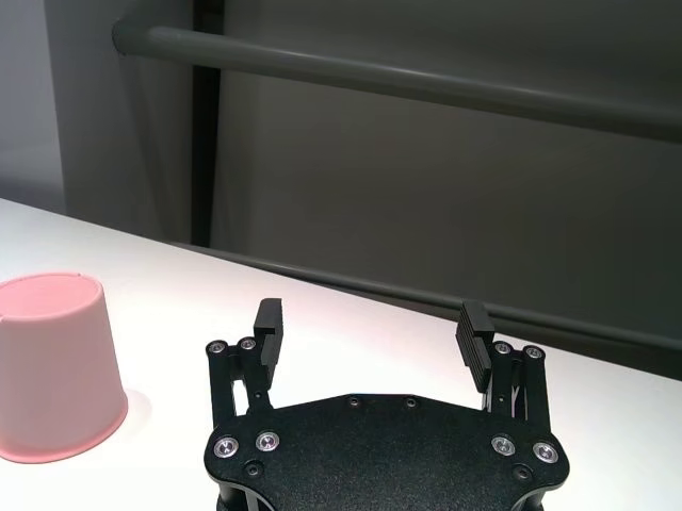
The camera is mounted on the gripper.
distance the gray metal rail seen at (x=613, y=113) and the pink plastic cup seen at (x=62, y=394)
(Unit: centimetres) Just about 69.9 cm.
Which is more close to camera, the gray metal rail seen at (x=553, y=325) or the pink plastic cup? The pink plastic cup is closest.
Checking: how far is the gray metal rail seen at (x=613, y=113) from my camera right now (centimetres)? 58.5 cm or so.
